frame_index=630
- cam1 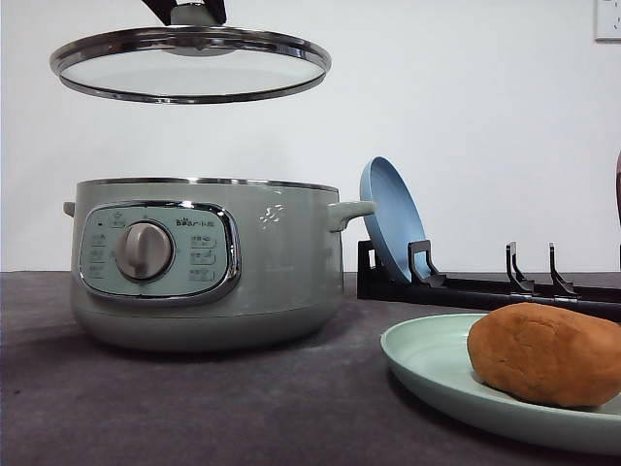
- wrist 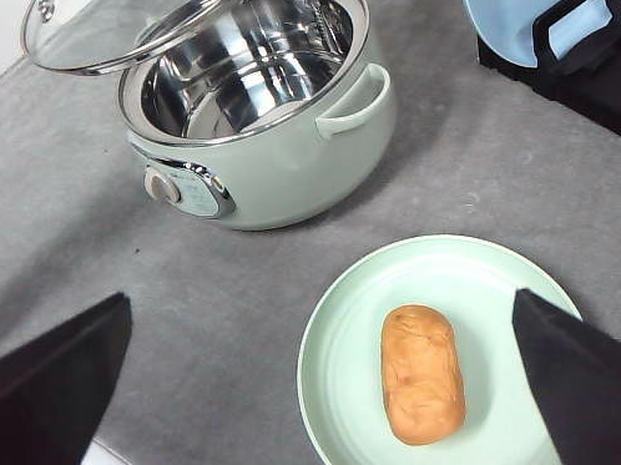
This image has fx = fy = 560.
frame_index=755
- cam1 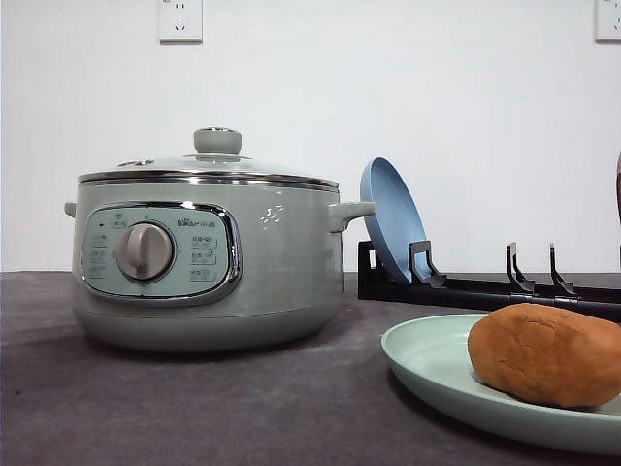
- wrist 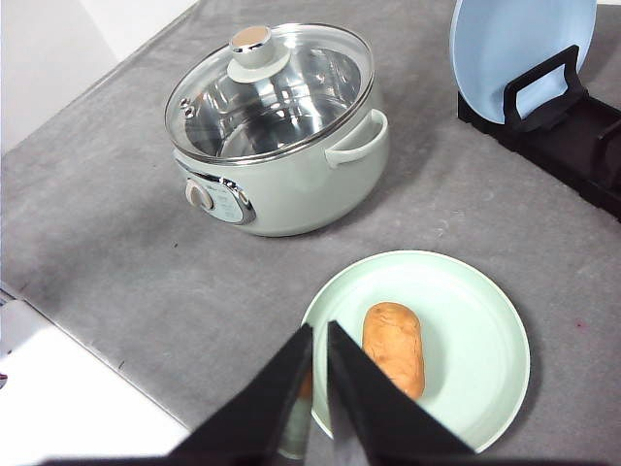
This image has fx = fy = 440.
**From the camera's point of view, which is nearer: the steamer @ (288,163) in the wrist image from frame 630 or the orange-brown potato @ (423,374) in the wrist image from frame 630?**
The orange-brown potato.

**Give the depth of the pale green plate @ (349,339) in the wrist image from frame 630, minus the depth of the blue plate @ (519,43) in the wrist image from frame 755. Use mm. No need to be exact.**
-82 millimetres.

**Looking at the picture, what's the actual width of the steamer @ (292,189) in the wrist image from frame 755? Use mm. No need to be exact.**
224 millimetres.

